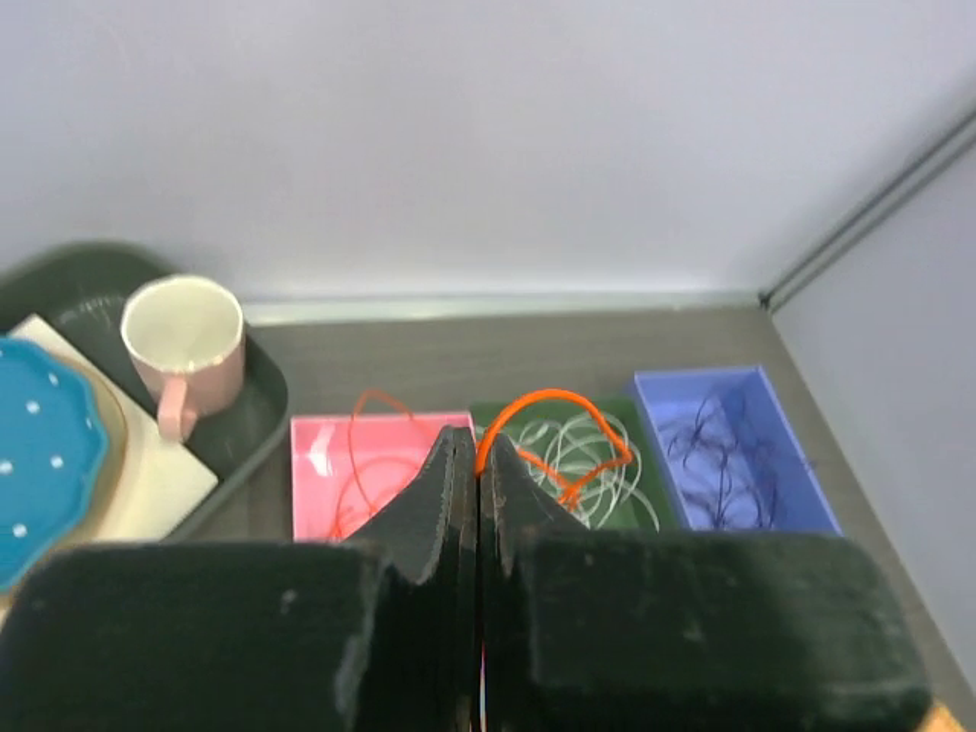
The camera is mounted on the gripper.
A puck slides from the blue dotted plate at (52,430) horizontally toward the right border of the image. Will it go over the image's central vertical line? Answer in JSON. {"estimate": "yes"}
A person stands in front of the camera, facing it. Which of their hands, right or left, is nearer to the blue box at (737,471)? Answer in JSON. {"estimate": "left"}
